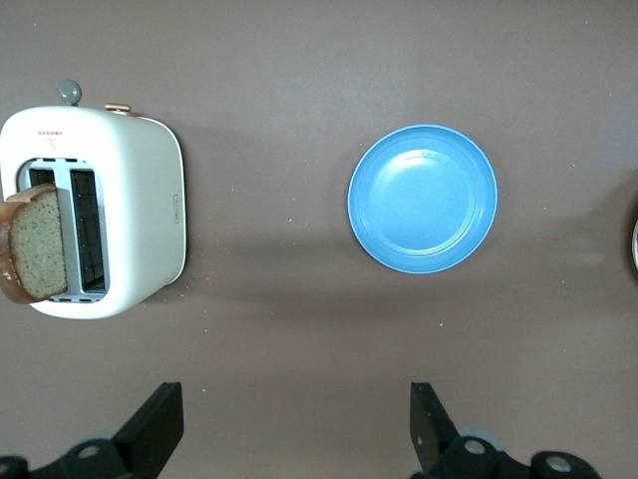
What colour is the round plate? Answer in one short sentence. The plate is blue.
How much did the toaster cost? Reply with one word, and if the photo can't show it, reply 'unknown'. Unknown
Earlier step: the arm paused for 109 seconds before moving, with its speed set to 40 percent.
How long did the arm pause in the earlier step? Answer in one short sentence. The arm paused for 109 seconds.
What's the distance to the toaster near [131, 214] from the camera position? 400 millimeters
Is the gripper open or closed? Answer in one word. Open
